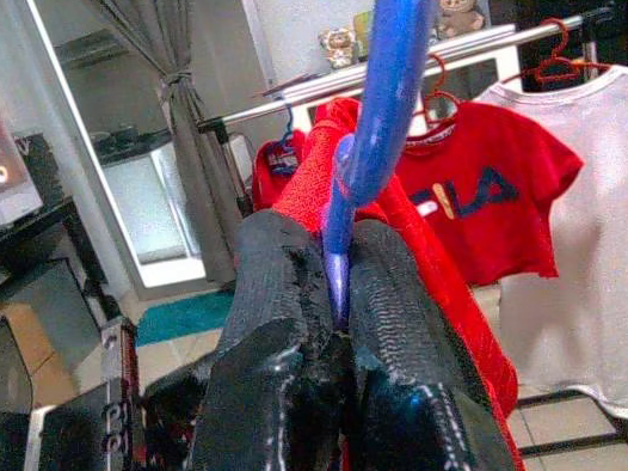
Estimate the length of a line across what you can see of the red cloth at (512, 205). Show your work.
Real size ≈ 31.7 cm
Edges: (453, 119), (555, 266)
Apparent size = √((555 - 453)² + (266 - 119)²) = 179 px
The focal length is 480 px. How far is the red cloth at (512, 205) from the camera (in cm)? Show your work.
Depth = focal length · real size / apparent size = 480 · 31.7 / 179 = 85.0 cm
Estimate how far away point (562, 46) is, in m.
0.81
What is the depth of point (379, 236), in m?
0.08
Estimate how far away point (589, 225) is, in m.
0.89
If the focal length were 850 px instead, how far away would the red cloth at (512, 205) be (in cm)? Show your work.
Depth = focal length · real size / apparent size = 850 · 31.7 / 179 = 150.5 cm
